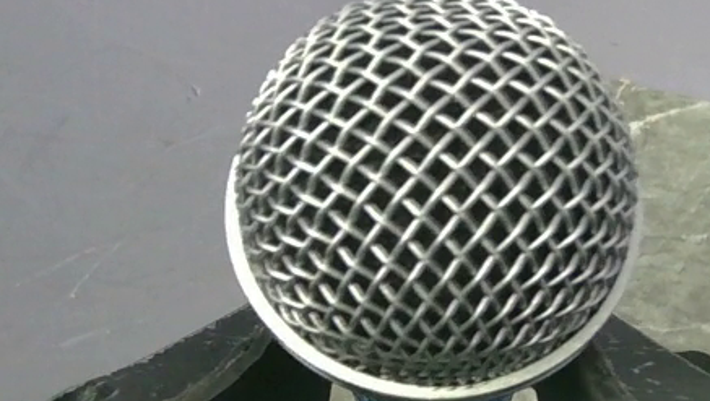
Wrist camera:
- How much is the distance from the microphone near column 434, row 182 to the point at column 160, row 52, in centimeters? Round it. Answer in a sentence.
- The distance from the microphone near column 434, row 182 to the point at column 160, row 52 is 29 cm.
- How much is the distance from the point at column 411, row 133 to the point at column 0, row 153, in centimeters? Round it. Answer in a sentence.
- The distance from the point at column 411, row 133 to the point at column 0, row 153 is 25 cm.
- How much is the distance from the point at column 189, row 109 to the point at column 460, row 262, in centimeters? Round it. Answer in a sentence.
- The distance from the point at column 189, row 109 to the point at column 460, row 262 is 31 cm.
- How much is the distance from the point at column 129, row 12 to the point at column 216, row 370, in centimeters? Round it. Answer in a sentence.
- The distance from the point at column 129, row 12 to the point at column 216, row 370 is 27 cm.
- Does the point at column 460, row 262 lie farther from the camera than the point at column 129, row 12? Answer yes or no.
- No
